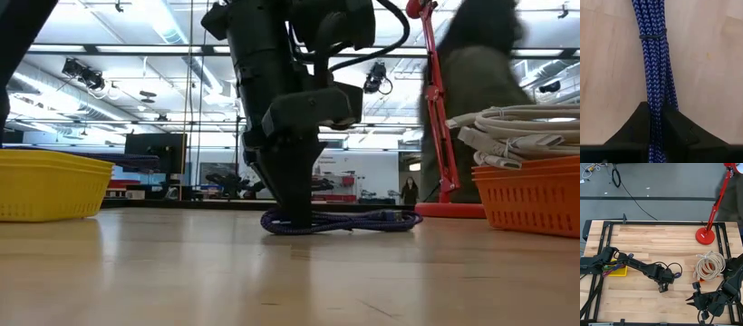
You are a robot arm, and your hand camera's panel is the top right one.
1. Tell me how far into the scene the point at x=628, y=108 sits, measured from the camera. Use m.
Its depth is about 0.105 m.
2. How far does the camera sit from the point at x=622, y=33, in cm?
The point at x=622, y=33 sits about 9.9 cm away.
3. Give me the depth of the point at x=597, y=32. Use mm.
Close to 98 mm.
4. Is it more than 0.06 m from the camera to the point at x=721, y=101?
yes
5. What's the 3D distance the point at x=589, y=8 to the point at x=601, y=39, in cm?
I get 1.8 cm.
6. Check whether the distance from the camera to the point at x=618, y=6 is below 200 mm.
yes
